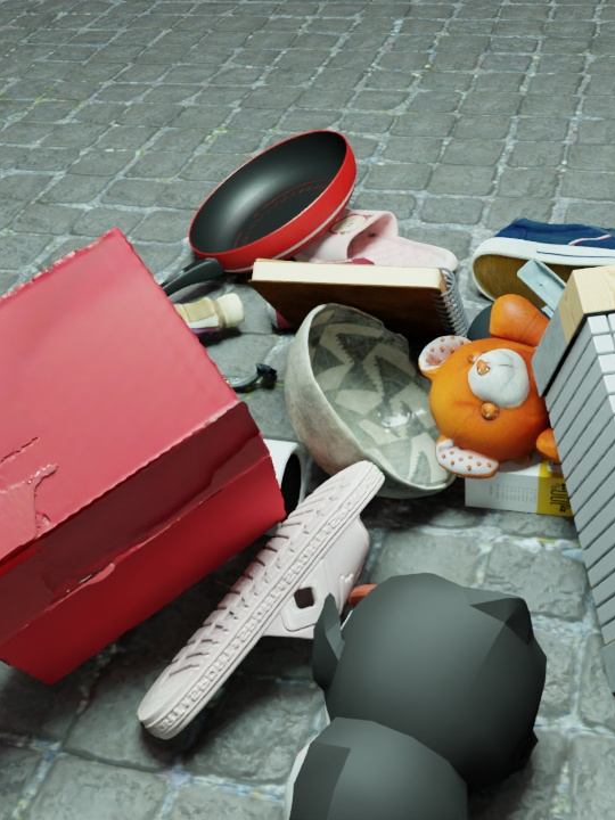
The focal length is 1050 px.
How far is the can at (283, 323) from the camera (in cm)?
106.8
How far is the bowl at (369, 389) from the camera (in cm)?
86.1
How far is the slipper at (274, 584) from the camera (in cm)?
71.7
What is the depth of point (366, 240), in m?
1.116
